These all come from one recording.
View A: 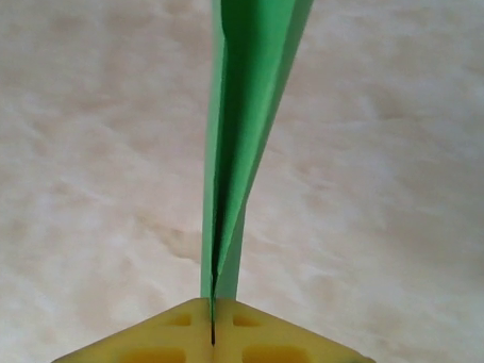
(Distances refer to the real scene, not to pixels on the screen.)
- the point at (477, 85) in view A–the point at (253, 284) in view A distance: 23.5 centimetres
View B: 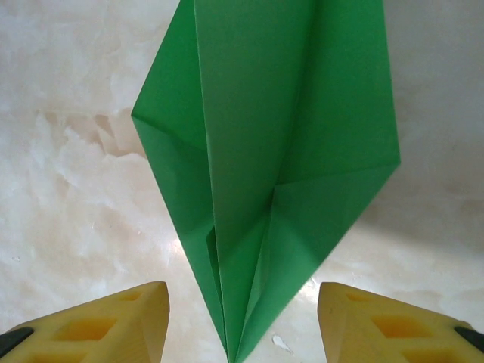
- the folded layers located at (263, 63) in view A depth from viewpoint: 6.9 centimetres
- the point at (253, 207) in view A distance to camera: 34.2 centimetres
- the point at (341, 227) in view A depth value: 32.0 centimetres
